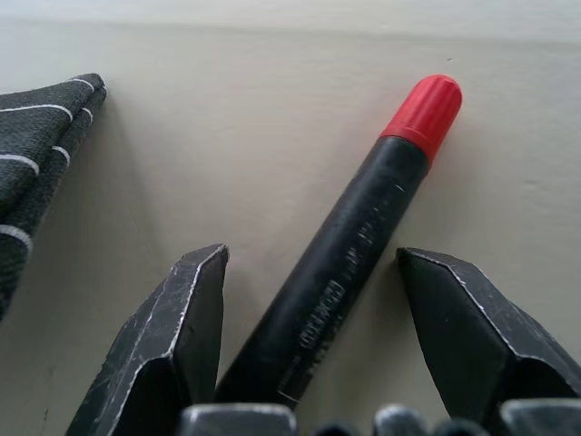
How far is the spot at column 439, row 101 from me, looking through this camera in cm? Along the camera's viewing axis, the spot at column 439, row 101 is 10.5cm out.
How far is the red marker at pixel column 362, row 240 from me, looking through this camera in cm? Along the camera's viewing axis, the red marker at pixel column 362, row 240 is 9.2cm out.
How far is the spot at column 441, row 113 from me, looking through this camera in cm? Along the camera's viewing axis, the spot at column 441, row 113 is 10.4cm out.
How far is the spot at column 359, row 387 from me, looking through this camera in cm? Along the camera's viewing axis, the spot at column 359, row 387 is 9.5cm out.
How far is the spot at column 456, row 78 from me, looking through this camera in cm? Along the camera's viewing axis, the spot at column 456, row 78 is 12.2cm out.
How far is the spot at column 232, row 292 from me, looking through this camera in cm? Along the camera's viewing axis, the spot at column 232, row 292 is 10.6cm out.
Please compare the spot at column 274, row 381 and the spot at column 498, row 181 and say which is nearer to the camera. Between the spot at column 274, row 381 and the spot at column 498, row 181, the one more in the foreground is the spot at column 274, row 381.
